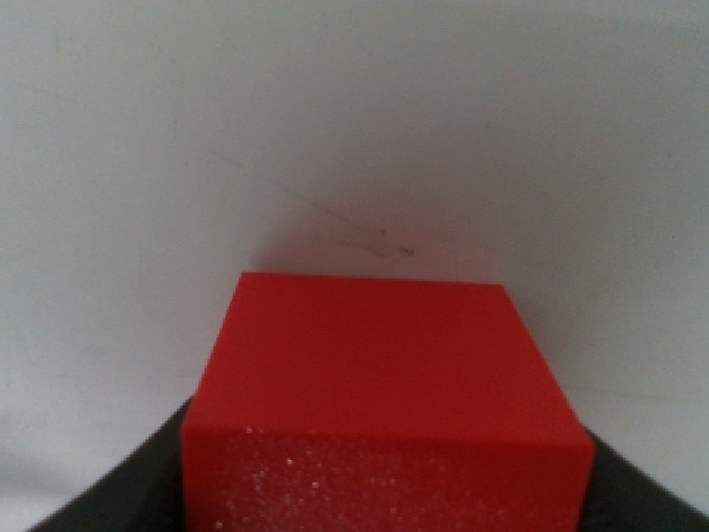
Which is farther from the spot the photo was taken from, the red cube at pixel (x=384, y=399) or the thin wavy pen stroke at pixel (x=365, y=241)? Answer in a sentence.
My answer is the thin wavy pen stroke.
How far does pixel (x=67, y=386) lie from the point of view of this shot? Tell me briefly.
Somewhere near 12.7 cm.
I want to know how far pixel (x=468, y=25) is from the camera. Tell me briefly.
Depth: 10.2 cm.
